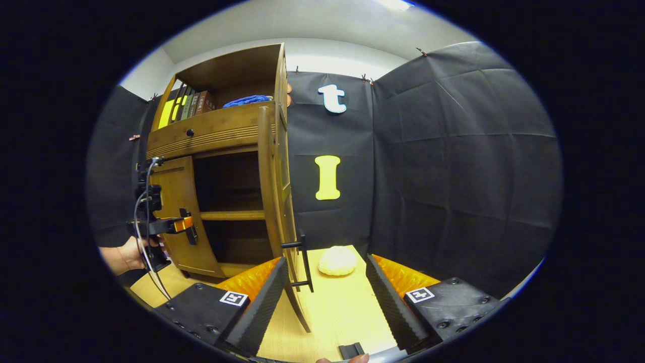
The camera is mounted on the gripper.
point (344, 120) depth beyond point (255, 216): 60 cm.
point (340, 160) depth beyond point (438, 101): 49 cm.
point (307, 173) depth beyond point (278, 98): 57 cm.
camera-to-point (232, 115) distance: 39 cm.
point (344, 120) to point (232, 115) dist: 86 cm.
Distance (point (278, 98), point (438, 101)): 79 cm.
